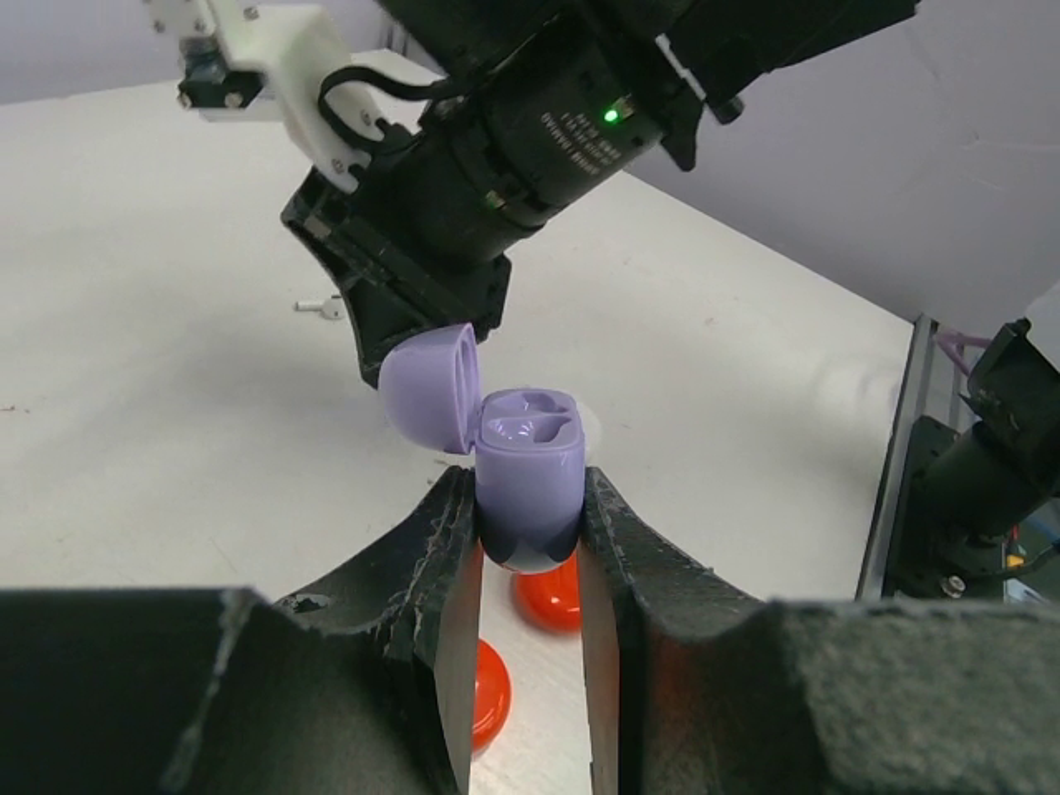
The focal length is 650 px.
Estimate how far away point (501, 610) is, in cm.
31.1
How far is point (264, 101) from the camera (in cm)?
23.1
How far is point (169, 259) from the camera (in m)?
0.424
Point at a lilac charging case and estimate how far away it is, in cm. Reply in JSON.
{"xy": [524, 434], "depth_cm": 11.8}
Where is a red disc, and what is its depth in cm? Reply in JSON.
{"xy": [491, 674], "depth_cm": 26.7}
